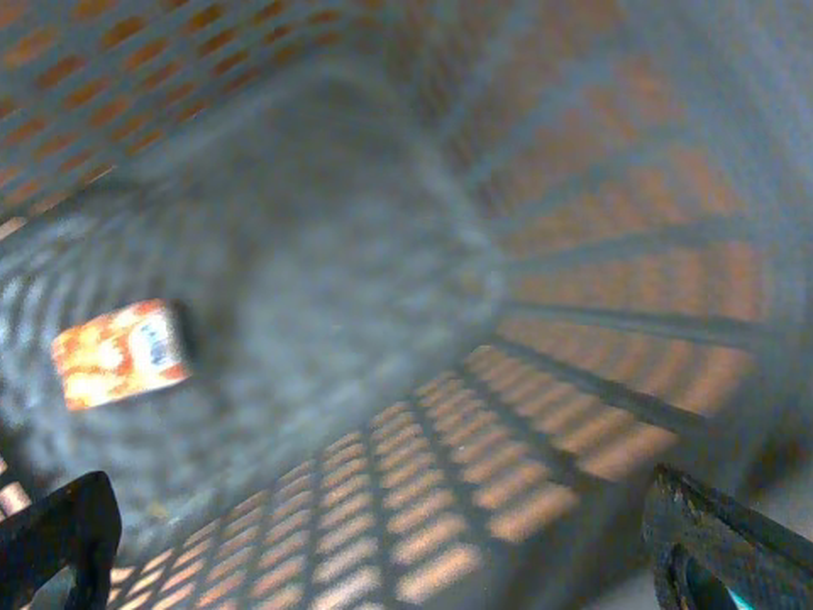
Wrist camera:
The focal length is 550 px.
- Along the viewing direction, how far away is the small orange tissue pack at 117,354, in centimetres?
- From the lens, the small orange tissue pack at 117,354 is about 34.9 cm away.
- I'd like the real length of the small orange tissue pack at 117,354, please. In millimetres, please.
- The physical length of the small orange tissue pack at 117,354 comes to roughly 80 mm.
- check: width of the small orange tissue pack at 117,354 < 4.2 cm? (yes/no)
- no
